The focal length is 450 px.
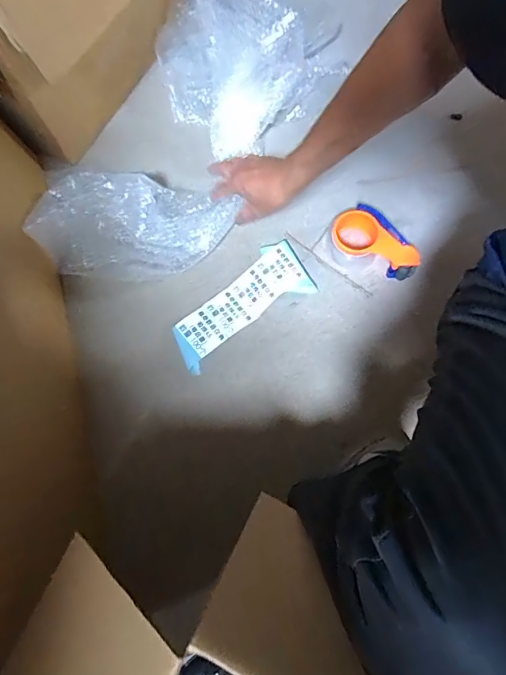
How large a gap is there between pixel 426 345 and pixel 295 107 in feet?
1.769

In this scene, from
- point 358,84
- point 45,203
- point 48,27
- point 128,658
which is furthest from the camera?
point 45,203

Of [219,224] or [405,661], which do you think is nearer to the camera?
[405,661]

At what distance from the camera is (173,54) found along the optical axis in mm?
928

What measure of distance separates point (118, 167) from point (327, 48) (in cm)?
53.7

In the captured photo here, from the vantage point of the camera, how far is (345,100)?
0.479 m

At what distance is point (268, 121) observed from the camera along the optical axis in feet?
2.778

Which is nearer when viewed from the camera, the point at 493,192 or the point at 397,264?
the point at 397,264

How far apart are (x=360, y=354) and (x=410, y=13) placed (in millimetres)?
495

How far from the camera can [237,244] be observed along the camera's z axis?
844 mm

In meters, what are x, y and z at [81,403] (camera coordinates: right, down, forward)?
(-0.332, 0.129, 0.865)

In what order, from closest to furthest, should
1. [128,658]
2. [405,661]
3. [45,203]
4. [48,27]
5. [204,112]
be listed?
1. [405,661]
2. [128,658]
3. [48,27]
4. [45,203]
5. [204,112]

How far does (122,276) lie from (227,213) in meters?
0.229

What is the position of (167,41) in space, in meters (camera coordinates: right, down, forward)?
(-0.181, -0.625, 0.944)

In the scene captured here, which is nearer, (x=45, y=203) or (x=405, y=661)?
(x=405, y=661)

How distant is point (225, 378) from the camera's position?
2.557 ft

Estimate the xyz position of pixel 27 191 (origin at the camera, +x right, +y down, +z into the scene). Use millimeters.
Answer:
(-430, -279, 852)

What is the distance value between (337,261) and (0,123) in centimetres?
64.4

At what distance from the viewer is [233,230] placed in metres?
0.836

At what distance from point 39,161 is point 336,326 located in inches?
26.31

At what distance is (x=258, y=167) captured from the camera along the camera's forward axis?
0.619 meters

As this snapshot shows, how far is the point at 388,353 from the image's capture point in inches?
30.41

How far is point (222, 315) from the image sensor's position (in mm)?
803
